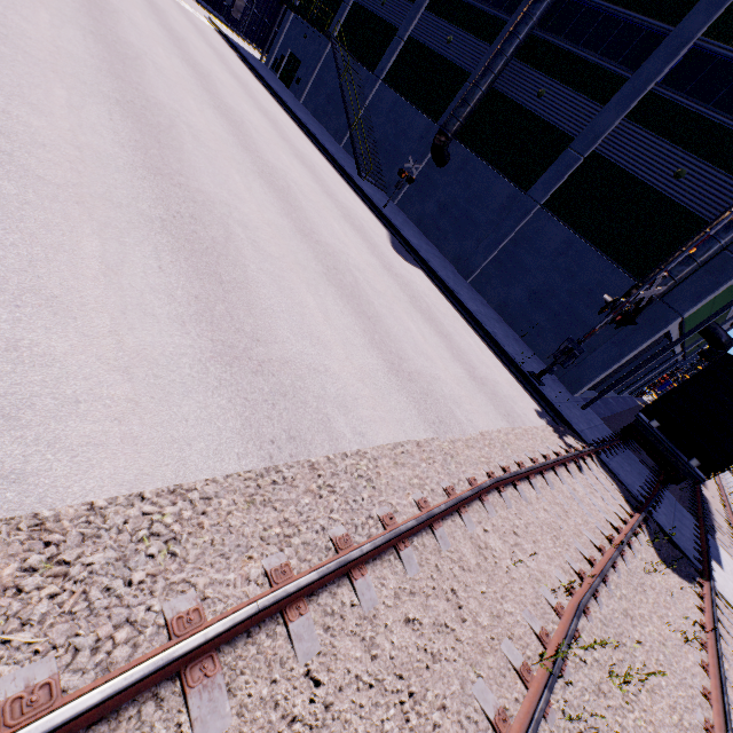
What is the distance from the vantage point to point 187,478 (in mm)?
3486

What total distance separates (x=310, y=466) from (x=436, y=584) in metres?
2.02

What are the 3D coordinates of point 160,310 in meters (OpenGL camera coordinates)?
(-2.68, 0.72, -4.78)

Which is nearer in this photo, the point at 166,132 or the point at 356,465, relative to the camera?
the point at 356,465

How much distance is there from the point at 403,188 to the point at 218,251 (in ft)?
65.2

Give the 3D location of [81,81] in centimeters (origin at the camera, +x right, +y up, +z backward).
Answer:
(-629, 629, -809)

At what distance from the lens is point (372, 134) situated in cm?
2581

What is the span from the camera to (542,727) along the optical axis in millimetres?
3818

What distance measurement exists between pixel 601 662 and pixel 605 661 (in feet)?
0.48

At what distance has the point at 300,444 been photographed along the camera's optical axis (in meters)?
4.67

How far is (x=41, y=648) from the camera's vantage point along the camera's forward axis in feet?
6.82

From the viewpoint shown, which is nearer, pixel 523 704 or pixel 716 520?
pixel 523 704

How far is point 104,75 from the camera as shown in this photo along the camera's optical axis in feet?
30.2

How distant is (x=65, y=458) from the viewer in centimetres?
298

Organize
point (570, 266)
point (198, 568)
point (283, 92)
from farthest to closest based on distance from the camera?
point (283, 92) → point (570, 266) → point (198, 568)

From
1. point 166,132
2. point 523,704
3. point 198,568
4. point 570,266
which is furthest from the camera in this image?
point 570,266

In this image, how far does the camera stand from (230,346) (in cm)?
514

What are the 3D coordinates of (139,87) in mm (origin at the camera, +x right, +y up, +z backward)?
(-6271, 7693, -10109)

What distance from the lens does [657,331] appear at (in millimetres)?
14633

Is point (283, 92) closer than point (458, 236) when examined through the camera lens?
No

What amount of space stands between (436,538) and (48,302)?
5.26 m

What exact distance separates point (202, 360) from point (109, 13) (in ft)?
57.9

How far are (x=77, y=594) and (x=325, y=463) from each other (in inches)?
106
